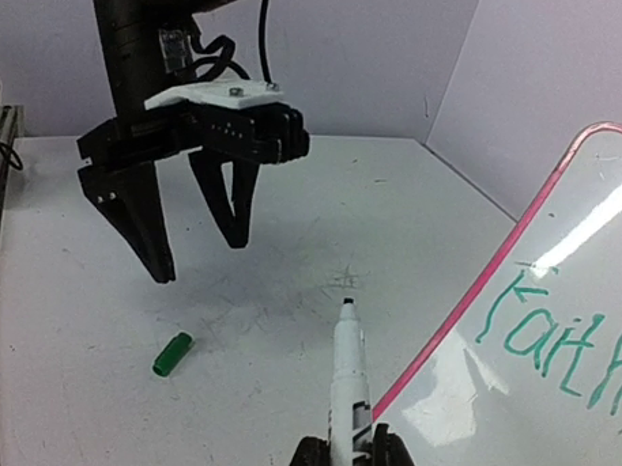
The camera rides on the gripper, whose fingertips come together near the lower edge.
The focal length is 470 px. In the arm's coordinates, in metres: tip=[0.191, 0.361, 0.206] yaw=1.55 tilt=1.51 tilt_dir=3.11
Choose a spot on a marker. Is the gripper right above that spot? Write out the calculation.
Marker: at (349, 370)
Going straight down, the gripper lands: below the picture
Error right in the picture ~ -0.003 m
Error up in the picture ~ 0.020 m
Picture right, in the arm's axes = (cos(yaw), sin(yaw)) = (cos(1.55), sin(1.55)) = (0.021, 1.000)
Picture up, in the arm's axes = (-sin(yaw), cos(yaw)) = (-1.000, 0.021)
Move = error right * picture right + error up * picture up = -0.003 * (0.021, 1.000) + 0.020 * (-1.000, 0.021) = (-0.020, -0.003) m
Goal = tip + move = (0.191, 0.361) + (-0.020, -0.003) = (0.171, 0.358) m
Distance to move = sqrt((-0.020)**2 + (-0.003)**2) = 0.02022 m
Lined up (within 0.02 m)? 0.02022 >= 0.02, so no
